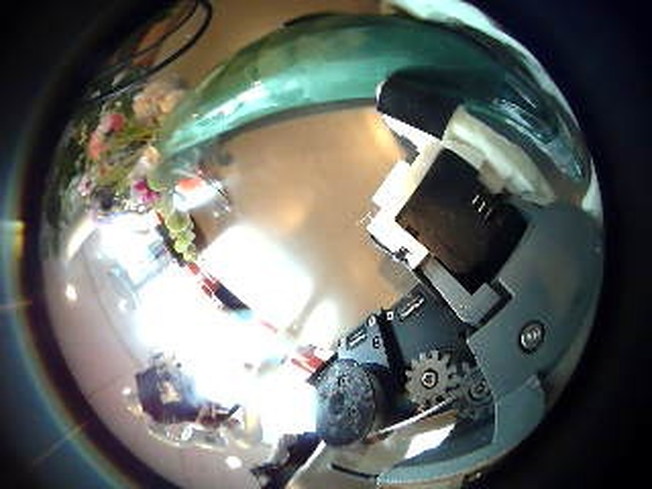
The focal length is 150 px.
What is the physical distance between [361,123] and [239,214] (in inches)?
6.06

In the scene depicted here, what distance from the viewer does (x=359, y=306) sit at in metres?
0.153

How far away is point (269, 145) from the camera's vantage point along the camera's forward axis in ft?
0.312

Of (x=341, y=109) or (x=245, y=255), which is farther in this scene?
(x=245, y=255)

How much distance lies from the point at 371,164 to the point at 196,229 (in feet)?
1.222

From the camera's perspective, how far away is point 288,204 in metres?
0.119

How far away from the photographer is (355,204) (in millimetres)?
93

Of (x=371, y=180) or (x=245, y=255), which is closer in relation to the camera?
(x=371, y=180)

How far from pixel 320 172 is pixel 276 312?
0.317 meters

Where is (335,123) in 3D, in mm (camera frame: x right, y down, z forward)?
(7, -63, 70)

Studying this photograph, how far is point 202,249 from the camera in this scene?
32.4 centimetres

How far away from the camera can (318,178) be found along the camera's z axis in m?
0.094

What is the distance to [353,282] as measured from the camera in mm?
135

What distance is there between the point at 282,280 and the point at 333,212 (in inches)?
5.37

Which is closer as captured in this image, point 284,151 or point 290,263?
point 284,151

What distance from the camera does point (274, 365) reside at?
1.403 ft

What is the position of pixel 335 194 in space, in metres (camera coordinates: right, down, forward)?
(0.009, -0.029, 0.095)

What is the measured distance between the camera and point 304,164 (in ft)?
0.303

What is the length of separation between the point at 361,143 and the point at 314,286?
0.146 meters

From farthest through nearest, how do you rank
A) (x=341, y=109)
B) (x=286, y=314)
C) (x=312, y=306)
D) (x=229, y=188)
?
(x=286, y=314), (x=312, y=306), (x=229, y=188), (x=341, y=109)

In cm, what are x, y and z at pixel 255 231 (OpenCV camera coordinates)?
(-7.4, -1.1, 16.5)

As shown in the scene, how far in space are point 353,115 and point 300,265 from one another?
0.138 metres

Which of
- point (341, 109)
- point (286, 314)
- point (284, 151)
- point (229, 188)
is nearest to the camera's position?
point (341, 109)
